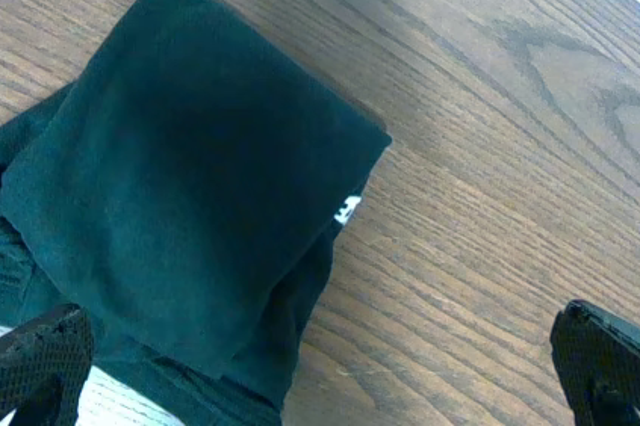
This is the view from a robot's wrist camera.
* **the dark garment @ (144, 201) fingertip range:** 14.8 centimeters.
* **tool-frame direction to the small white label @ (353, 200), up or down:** Down.
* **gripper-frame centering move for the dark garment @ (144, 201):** Left by 8.0 centimeters, then down by 4.3 centimeters.
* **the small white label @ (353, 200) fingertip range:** 17.3 centimeters.
